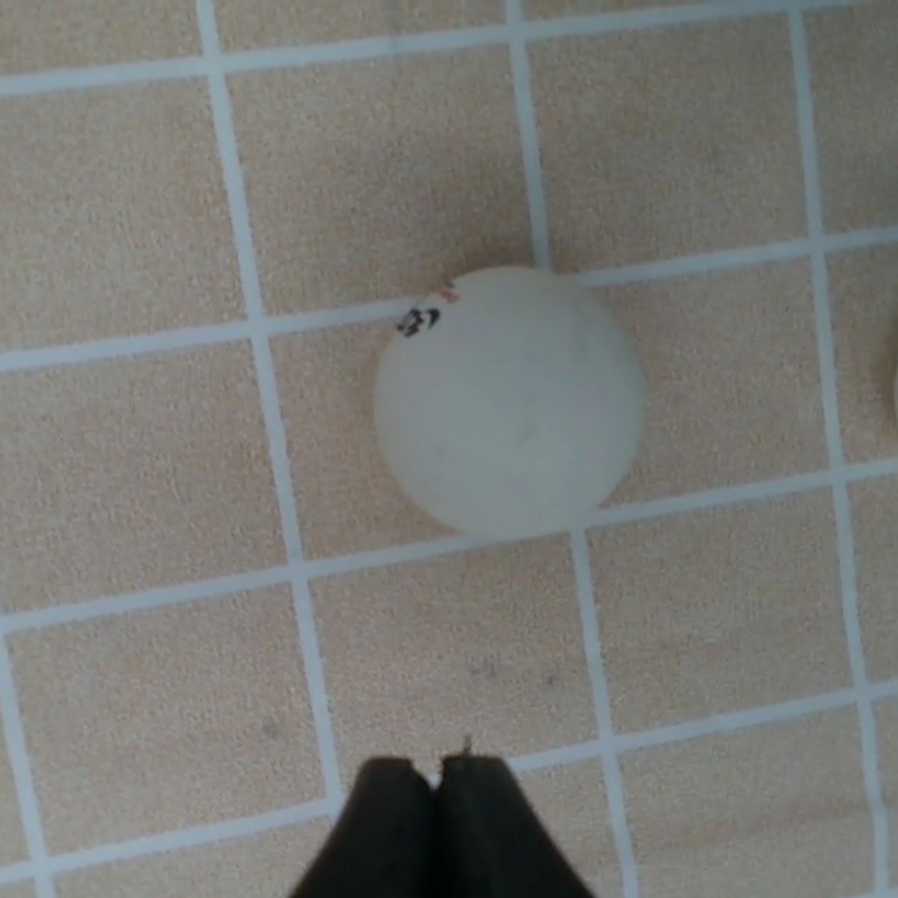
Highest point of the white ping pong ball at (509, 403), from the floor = 0.04 meters
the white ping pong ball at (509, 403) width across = 0.04 meters
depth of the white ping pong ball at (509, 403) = 0.17 meters
